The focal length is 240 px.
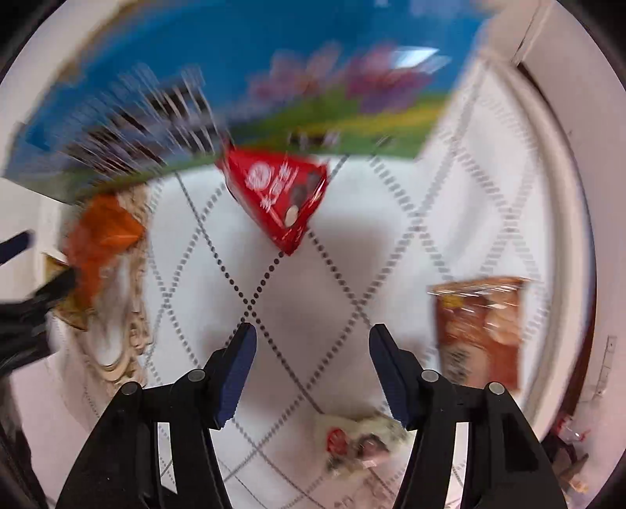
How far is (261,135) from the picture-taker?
124 millimetres

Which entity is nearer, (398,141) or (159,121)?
(159,121)

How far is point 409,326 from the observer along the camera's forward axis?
126 mm

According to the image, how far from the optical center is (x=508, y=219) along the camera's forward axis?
4.53 inches

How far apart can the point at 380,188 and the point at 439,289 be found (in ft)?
0.220

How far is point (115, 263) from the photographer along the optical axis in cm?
16.9

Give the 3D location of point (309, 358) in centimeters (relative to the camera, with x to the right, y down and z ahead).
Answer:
(-0.1, 5.4, 13.6)

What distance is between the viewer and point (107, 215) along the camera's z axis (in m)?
0.153

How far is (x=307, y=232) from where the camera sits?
0.457 ft

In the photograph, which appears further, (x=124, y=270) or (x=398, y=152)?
(x=124, y=270)

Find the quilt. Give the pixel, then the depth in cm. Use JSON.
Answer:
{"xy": [297, 298], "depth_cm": 13.9}

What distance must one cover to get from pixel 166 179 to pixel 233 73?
11.9 cm

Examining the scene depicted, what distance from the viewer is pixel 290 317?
139mm

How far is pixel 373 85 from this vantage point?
82mm

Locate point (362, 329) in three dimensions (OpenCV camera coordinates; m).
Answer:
(0.028, 0.036, 0.131)

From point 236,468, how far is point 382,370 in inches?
6.59

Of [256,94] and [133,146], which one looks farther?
[133,146]

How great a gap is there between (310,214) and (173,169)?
0.114m
